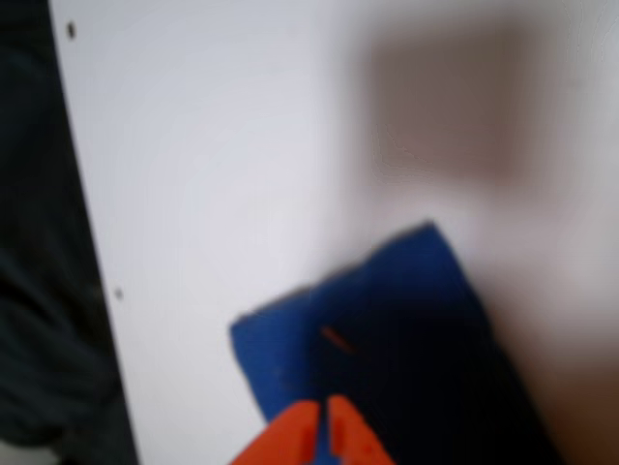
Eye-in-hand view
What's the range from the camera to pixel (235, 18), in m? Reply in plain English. 0.101 m.
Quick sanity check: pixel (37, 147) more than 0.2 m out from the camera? Yep
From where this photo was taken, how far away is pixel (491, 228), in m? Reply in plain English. About 0.081 m from the camera.
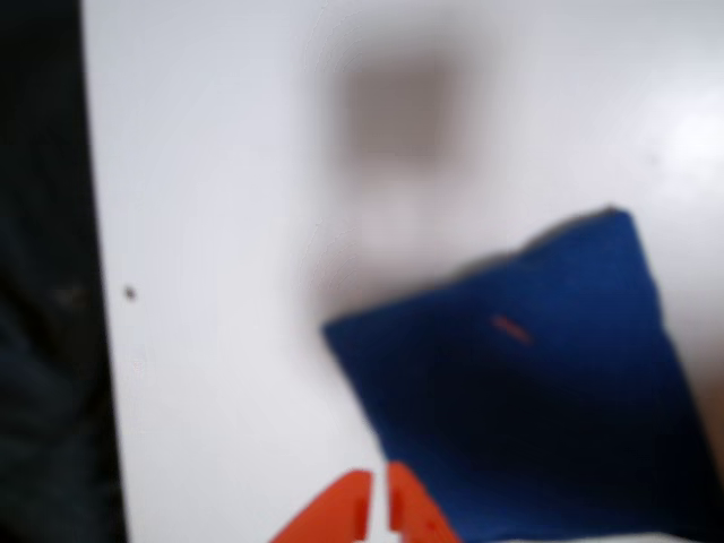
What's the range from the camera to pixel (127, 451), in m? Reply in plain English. 0.276 m.
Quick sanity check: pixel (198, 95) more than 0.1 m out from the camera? Yep
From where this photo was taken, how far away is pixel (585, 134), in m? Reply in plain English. About 0.106 m from the camera.
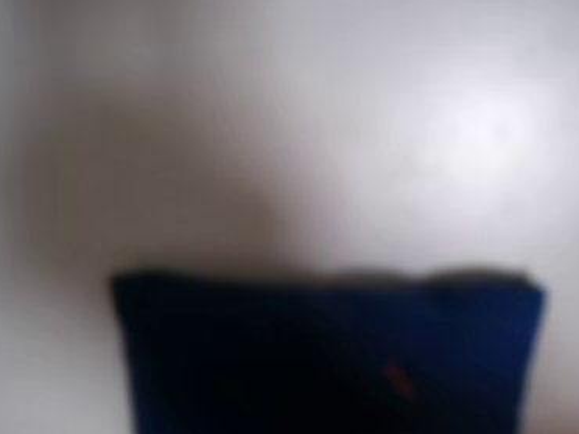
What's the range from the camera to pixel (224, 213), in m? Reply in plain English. 0.131 m.
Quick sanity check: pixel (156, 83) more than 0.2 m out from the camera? Nope
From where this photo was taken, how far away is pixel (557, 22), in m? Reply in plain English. About 0.104 m from the camera.
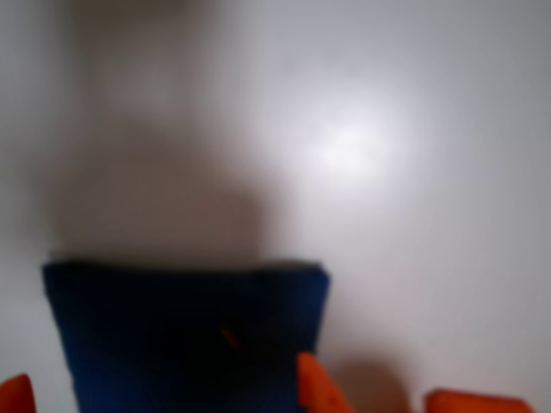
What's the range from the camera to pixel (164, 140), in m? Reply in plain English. 0.089 m.
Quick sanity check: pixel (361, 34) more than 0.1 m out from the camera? Nope
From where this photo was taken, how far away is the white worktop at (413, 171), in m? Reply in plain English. About 0.093 m from the camera.
